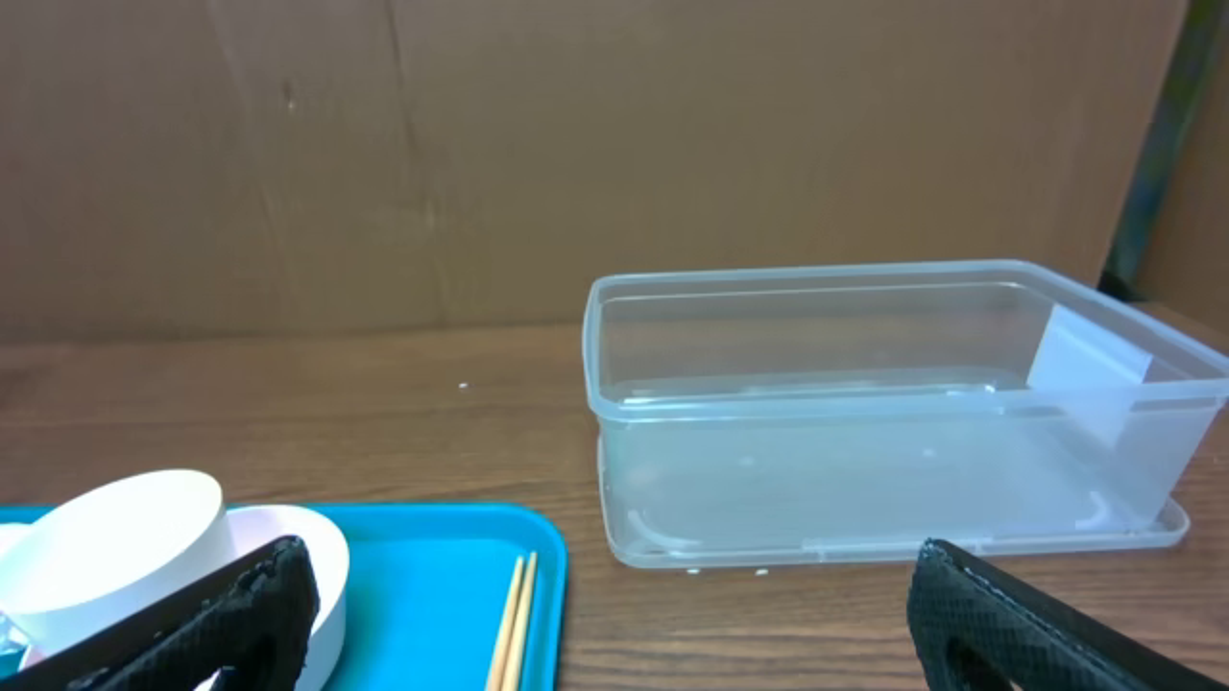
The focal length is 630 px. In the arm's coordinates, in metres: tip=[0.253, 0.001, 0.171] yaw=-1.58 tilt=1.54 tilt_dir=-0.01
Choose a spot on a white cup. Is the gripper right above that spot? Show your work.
White cup: pixel (125, 544)
Spot straight below the gripper: below the picture
Error right in the picture ≈ -0.193 m
Error up in the picture ≈ 0.111 m
Picture right, in the arm's axes = (cos(yaw), sin(yaw)) = (cos(-1.58), sin(-1.58)) = (-0.009, -1.000)
Picture up, in the arm's axes = (-sin(yaw), cos(yaw)) = (1.000, -0.009)
Move = error right × picture right + error up × picture up = -0.193 × (-0.009, -1.000) + 0.111 × (1.000, -0.009) = (0.113, 0.192) m
Goal = tip + move = (0.253, 0.001) + (0.113, 0.192) = (0.366, 0.193) m
Length of the move = √(0.113² + 0.192²) = 0.223 m
Lined up (within 0.02 m)? 0.223 ≥ 0.02, so no
